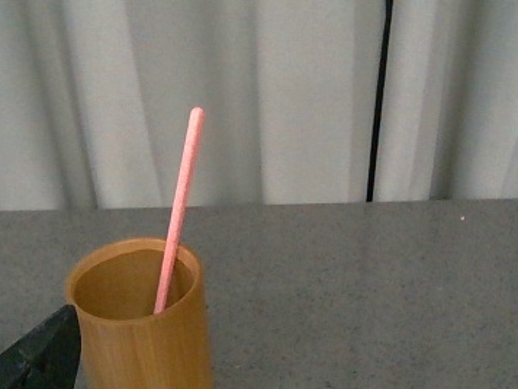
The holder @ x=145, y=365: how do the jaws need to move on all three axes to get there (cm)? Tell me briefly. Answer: The move is 7.3 cm left, 17.6 cm down and 15.6 cm forward.
